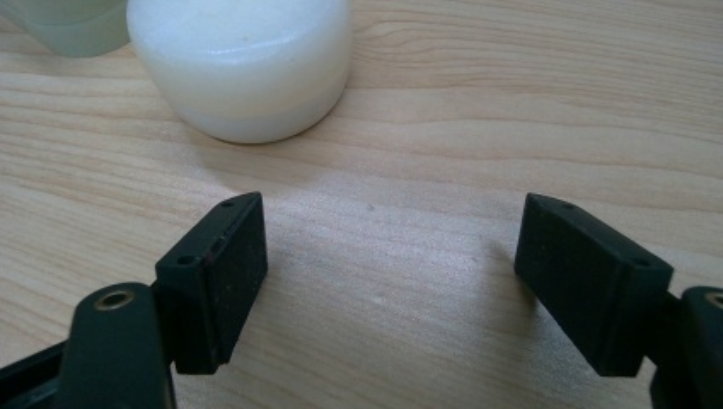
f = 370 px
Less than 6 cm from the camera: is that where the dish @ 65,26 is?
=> No
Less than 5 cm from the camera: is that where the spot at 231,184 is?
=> No
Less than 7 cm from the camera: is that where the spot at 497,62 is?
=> No
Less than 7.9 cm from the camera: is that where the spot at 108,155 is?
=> No
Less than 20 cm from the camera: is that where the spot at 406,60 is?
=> Yes
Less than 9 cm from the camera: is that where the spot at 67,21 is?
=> No
